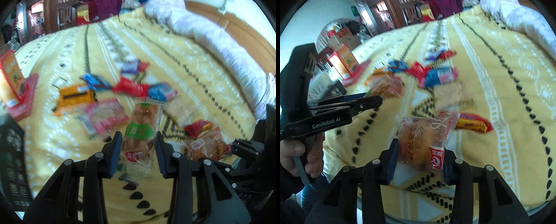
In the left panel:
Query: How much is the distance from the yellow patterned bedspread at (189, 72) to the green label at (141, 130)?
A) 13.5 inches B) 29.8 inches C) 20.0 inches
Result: A)
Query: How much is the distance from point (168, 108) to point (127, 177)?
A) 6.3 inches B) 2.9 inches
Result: A)
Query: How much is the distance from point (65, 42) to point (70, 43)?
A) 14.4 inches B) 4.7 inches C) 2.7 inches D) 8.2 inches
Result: C)
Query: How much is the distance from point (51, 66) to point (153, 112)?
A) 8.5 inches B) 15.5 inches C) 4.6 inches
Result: B)
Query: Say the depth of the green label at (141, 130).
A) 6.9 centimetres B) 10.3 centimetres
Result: B)
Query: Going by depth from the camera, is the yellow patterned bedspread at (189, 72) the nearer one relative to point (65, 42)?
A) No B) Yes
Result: B)
